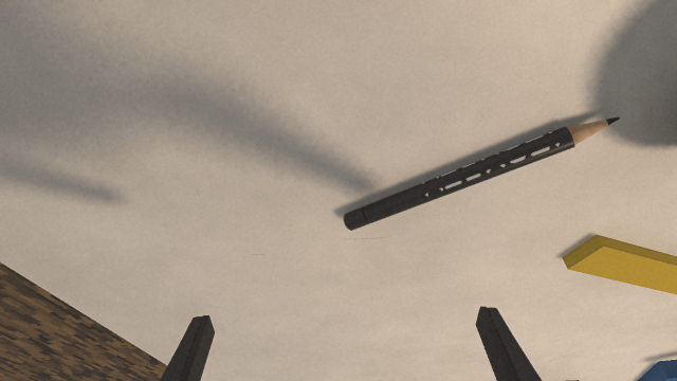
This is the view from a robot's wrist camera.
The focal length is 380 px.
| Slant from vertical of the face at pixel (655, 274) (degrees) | 90° |
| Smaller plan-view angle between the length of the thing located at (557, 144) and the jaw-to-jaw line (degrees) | 29° |
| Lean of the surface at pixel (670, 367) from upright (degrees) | 0° |
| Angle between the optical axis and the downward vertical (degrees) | 47° |
